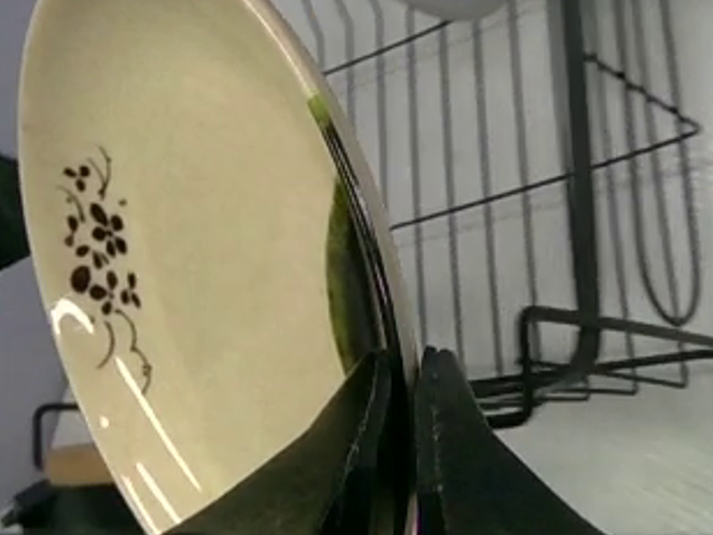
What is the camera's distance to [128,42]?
0.649 ft

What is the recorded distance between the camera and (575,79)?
310mm

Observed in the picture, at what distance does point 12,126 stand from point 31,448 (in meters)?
0.295

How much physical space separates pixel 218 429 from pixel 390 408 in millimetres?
120

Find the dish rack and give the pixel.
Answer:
(603, 149)

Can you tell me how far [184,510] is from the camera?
0.765 feet

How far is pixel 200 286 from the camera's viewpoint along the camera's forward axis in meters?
0.218

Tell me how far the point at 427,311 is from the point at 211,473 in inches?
12.33

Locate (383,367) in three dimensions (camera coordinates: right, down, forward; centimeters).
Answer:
(0.4, 1.4, 13.1)

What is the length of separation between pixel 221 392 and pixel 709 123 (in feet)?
0.979

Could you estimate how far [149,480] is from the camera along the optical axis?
239 mm

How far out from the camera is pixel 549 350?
467 mm

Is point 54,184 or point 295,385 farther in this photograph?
point 54,184

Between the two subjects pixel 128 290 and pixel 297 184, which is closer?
pixel 297 184

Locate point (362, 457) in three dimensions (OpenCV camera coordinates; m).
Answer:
(0.001, 0.020, 0.098)

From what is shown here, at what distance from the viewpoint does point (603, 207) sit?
45.6 centimetres

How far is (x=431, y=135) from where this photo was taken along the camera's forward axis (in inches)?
21.60

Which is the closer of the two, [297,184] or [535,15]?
[297,184]
